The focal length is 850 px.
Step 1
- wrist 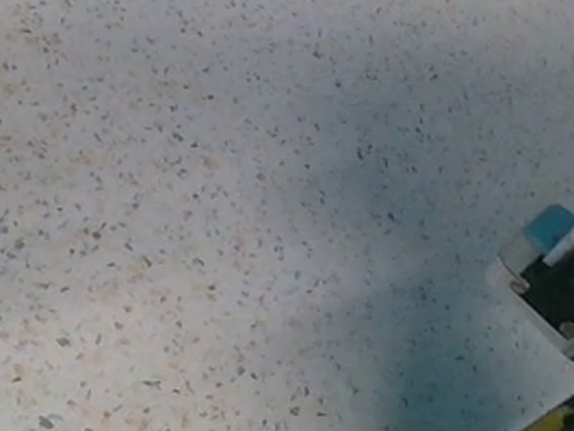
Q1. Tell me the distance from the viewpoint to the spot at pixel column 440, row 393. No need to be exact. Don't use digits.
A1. Fourteen inches

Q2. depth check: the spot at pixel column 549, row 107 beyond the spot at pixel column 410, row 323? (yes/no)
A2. Yes

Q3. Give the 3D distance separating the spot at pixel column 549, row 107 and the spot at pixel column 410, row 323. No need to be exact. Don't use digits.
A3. Eight inches

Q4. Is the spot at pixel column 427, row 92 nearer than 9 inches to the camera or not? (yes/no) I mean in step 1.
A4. No

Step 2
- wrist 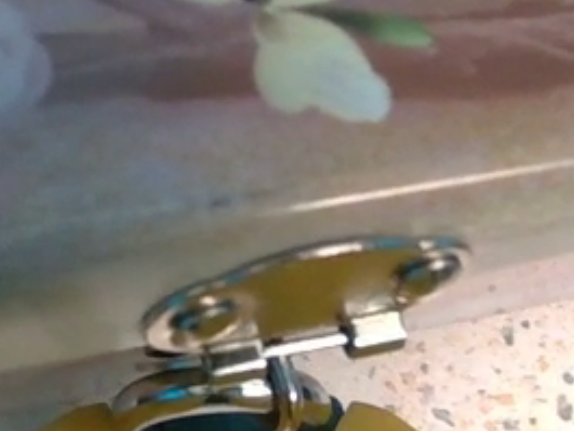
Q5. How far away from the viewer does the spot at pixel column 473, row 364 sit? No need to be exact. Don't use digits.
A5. Six inches

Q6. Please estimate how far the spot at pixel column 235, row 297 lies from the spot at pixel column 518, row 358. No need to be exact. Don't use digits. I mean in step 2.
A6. Four inches

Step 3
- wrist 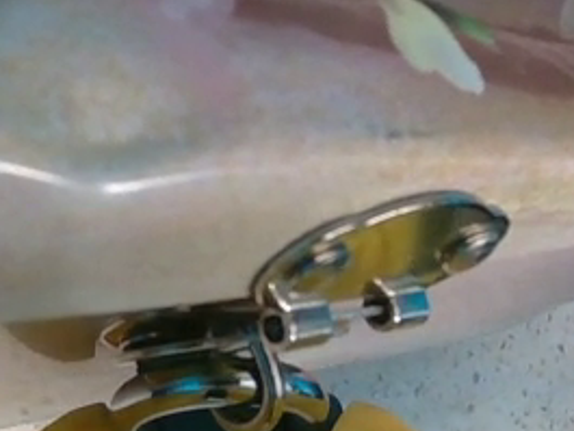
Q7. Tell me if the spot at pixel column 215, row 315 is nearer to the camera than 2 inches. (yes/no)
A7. No

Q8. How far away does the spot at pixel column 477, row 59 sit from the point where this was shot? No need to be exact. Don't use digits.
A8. Three inches

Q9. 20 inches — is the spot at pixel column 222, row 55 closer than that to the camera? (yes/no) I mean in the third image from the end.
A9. Yes

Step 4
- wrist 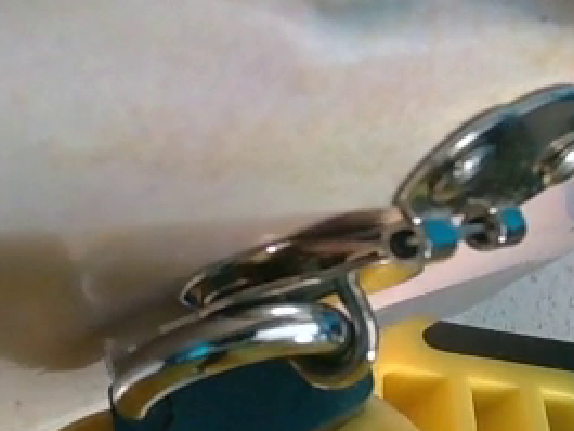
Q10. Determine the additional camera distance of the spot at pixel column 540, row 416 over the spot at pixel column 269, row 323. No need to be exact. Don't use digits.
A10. Two inches

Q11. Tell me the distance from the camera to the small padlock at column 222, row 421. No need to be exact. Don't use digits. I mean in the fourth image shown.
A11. Three inches

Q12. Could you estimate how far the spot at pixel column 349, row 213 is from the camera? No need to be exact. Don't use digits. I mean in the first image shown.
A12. Fifteen inches

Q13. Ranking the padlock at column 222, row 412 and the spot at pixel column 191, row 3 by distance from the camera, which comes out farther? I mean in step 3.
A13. The padlock at column 222, row 412

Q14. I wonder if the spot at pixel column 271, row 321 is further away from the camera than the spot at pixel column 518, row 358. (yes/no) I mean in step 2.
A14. No

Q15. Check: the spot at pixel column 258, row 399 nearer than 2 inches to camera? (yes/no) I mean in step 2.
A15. No

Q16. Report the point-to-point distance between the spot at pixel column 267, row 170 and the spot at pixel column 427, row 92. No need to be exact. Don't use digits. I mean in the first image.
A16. Five inches

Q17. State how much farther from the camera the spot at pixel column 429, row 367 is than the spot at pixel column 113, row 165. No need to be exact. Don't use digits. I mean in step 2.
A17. Four inches

